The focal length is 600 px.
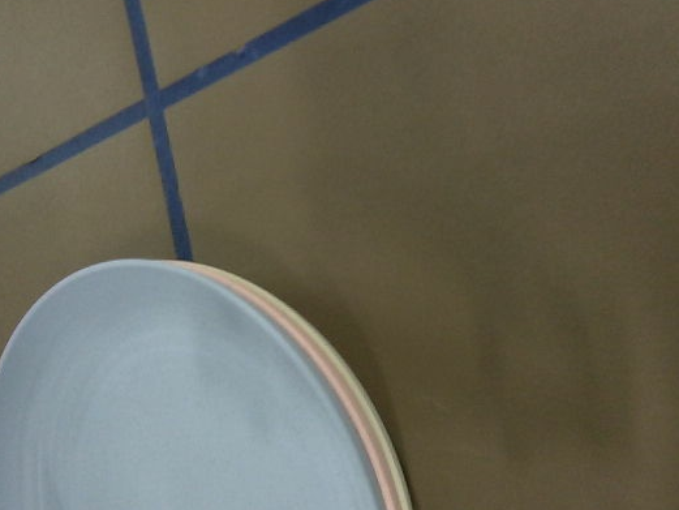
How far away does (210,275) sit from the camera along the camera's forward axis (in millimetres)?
236

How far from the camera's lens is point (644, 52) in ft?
0.655

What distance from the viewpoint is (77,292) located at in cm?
26.5

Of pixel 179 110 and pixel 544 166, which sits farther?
pixel 179 110

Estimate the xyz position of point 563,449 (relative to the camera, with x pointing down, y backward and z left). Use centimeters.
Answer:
(6.7, -20.8, -7.8)

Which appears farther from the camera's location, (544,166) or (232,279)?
(232,279)

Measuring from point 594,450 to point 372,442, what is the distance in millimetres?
76

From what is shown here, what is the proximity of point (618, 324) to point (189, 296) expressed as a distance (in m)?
0.162

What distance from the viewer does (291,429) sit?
238 mm

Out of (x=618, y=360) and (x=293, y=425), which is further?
(x=293, y=425)

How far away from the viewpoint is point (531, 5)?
216mm

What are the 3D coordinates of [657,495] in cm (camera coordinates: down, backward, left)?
(7.8, -19.6, -10.4)

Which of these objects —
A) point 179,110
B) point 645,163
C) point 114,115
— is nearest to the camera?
point 645,163

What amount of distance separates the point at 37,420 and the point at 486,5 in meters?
0.277

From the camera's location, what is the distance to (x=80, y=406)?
0.291m

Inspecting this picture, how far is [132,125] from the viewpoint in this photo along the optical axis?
30.3cm

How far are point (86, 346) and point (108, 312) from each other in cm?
2.5

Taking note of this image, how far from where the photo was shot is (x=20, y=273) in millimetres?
343

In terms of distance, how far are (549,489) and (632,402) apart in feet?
0.138

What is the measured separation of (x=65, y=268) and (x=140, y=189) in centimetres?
6.8

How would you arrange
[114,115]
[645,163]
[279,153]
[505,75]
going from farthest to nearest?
[114,115], [279,153], [505,75], [645,163]

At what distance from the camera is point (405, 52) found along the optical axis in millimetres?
237

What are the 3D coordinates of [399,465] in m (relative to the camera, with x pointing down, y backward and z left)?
(0.082, -0.233, -0.023)
